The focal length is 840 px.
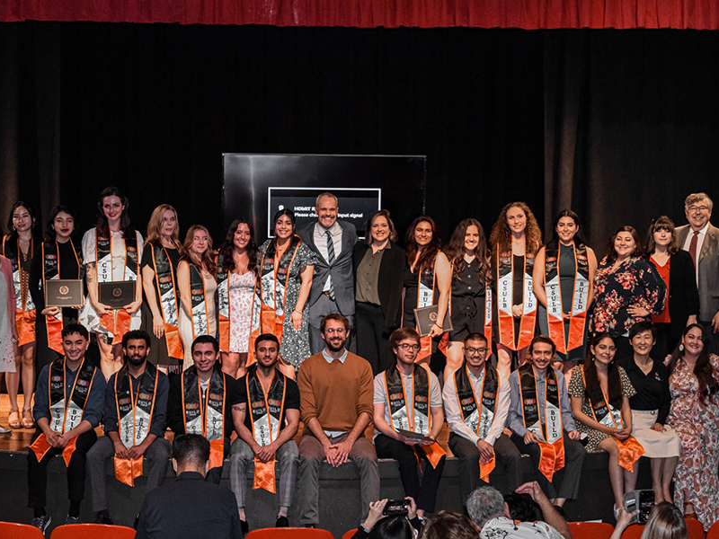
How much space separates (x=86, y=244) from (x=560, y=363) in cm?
300

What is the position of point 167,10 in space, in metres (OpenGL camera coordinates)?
(-1.36, 1.83, -5.88)

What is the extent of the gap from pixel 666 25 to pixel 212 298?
3.81m

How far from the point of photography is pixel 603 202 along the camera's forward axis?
22.5 ft

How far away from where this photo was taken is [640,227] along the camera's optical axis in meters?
6.94

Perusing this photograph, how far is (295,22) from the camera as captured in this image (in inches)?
237

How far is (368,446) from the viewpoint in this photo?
4385mm

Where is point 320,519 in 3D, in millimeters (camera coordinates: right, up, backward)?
(-206, -1320, -4403)

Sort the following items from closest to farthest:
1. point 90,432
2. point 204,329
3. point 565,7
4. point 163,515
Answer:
point 163,515 < point 90,432 < point 204,329 < point 565,7

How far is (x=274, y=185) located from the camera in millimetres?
6776

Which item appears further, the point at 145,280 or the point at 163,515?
the point at 145,280

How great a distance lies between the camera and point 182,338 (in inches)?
202

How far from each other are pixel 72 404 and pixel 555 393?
2582 millimetres

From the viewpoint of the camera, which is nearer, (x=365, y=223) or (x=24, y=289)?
(x=24, y=289)

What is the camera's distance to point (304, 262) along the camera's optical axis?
5.13 metres

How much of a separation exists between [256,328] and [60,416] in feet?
4.16

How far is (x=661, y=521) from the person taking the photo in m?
2.52

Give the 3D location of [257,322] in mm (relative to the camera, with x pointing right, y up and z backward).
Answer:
(-626, -328, -5117)

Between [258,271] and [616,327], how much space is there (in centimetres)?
222

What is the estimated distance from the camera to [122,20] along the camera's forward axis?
591cm

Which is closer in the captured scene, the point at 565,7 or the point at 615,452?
the point at 615,452

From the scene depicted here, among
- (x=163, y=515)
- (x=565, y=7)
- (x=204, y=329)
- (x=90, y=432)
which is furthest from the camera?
(x=565, y=7)

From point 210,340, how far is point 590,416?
210 centimetres
